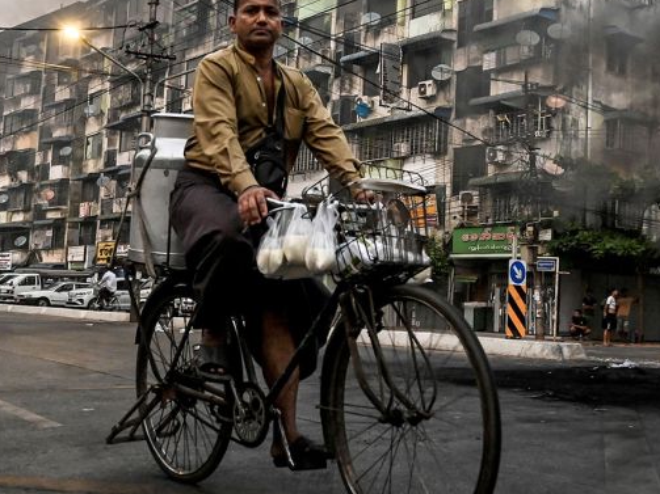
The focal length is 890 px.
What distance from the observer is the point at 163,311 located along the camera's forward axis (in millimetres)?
3933

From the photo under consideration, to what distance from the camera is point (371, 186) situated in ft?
9.91

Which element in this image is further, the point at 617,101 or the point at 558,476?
the point at 617,101

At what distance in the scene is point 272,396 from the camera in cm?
313

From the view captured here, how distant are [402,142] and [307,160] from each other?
27.2 ft

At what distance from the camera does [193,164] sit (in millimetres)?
3368

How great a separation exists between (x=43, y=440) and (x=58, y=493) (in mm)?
1110

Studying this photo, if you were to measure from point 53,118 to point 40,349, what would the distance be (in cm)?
5742

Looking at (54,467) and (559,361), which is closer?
(54,467)

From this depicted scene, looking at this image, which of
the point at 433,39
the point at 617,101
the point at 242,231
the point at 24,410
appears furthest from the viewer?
the point at 433,39

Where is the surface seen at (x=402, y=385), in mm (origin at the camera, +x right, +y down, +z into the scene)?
(218, 416, 2675)

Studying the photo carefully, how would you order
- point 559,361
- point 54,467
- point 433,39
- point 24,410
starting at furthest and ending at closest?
point 433,39 → point 559,361 → point 24,410 → point 54,467

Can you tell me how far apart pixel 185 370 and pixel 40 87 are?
223ft

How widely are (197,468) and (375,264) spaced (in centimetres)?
135

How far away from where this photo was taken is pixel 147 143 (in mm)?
3826

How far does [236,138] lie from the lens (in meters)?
3.22

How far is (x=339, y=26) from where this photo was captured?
136 ft

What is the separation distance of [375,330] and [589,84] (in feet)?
97.4

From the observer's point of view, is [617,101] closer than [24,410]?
No

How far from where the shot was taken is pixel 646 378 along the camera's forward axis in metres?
9.73

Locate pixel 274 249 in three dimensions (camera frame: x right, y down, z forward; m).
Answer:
(-0.17, 0.01, 2.85)

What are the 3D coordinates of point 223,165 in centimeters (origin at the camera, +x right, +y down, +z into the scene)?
(-36, -28, 311)

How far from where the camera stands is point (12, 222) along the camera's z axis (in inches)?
2612
